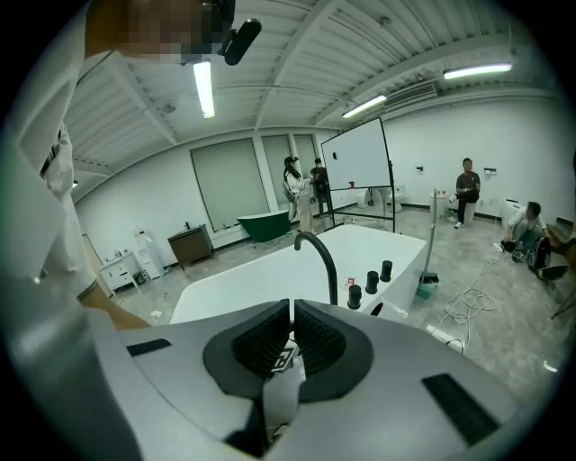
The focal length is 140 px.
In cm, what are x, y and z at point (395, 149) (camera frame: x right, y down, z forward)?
(344.5, -255.6, 336.3)

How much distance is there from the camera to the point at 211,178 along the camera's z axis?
3.738 meters

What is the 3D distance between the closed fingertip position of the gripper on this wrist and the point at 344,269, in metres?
1.311

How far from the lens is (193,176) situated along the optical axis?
3469mm

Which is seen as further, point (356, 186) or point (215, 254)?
point (215, 254)

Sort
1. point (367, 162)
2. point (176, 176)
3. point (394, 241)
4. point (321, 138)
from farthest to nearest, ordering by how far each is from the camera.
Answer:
point (321, 138) > point (176, 176) > point (367, 162) > point (394, 241)

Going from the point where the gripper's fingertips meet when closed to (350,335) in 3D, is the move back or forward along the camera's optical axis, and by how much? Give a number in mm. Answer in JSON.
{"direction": "back", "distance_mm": 53}

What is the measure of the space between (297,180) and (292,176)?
0.491ft

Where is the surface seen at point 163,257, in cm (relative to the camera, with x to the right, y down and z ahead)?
(-403.6, 93.3, 342.4)

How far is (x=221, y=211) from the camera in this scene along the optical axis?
4.024 meters

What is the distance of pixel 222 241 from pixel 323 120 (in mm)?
5126

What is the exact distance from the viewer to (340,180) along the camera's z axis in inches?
101.41

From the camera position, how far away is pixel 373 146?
1.754 meters

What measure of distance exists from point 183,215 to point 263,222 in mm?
2589

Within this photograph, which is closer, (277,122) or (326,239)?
(326,239)

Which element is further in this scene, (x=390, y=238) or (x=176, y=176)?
(x=176, y=176)

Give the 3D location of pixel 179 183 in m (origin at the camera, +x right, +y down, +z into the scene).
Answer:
(-3.287, -1.353, 3.352)

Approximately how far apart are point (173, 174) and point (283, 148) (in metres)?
3.678

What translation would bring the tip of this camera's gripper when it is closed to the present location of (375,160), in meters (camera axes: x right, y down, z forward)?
(1.378, -1.117, 1.703)

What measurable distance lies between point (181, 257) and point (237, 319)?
4383 millimetres

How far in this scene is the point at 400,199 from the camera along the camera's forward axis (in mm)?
3396

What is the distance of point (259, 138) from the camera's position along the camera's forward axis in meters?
3.954

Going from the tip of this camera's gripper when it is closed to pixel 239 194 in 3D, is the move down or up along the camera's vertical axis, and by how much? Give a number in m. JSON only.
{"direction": "up", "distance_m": 1.139}

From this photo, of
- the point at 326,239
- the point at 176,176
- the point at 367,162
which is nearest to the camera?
the point at 326,239

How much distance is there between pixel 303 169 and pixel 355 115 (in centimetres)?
265.0

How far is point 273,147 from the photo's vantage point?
4.193m

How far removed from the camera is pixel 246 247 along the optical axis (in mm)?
3695
